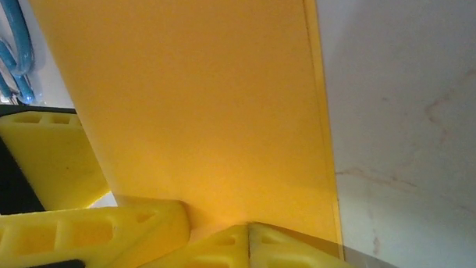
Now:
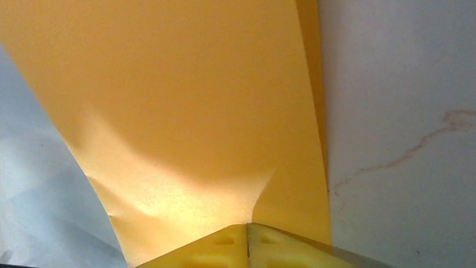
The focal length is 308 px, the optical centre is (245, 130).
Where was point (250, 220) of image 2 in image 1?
moved
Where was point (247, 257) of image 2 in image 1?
on the gripper
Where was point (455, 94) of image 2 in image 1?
out of view
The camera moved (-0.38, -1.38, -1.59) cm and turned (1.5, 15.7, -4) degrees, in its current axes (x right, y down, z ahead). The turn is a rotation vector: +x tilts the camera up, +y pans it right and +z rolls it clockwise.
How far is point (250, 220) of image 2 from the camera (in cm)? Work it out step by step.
Same point in image 1: it moved, so can't triangulate
Estimated depth ~ 8.9 cm
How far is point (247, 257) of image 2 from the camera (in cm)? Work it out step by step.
Same point in image 1: it moves with the camera, so can't triangulate
Estimated depth ~ 7.1 cm
